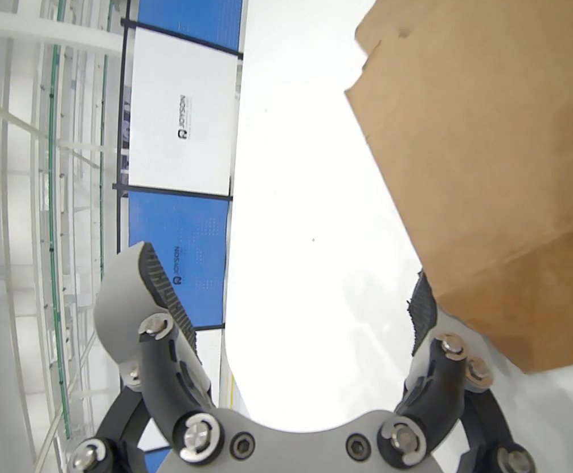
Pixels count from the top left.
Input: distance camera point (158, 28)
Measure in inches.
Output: about 93.7 inches
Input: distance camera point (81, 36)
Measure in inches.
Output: about 92.1 inches
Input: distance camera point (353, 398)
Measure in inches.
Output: about 6.0 inches
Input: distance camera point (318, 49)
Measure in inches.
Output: about 8.7 inches
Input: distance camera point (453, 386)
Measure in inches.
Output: about 2.7 inches
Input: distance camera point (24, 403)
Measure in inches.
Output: about 152.6 inches
